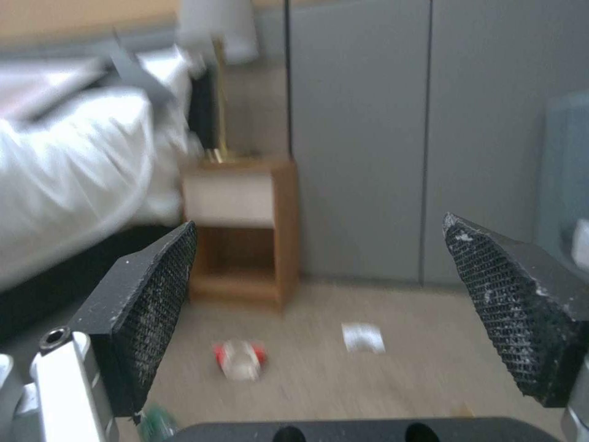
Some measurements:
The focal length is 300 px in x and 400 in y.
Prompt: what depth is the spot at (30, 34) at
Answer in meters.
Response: Looks like 1.52 m.

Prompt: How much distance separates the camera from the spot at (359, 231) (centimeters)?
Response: I'd say 119 cm.

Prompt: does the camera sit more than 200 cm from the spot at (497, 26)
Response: No

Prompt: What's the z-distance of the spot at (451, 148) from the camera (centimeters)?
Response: Maybe 103 cm.

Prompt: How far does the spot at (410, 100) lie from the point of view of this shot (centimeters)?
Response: Around 105 cm.

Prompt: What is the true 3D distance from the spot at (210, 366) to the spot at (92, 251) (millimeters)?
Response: Roughly 400 mm.

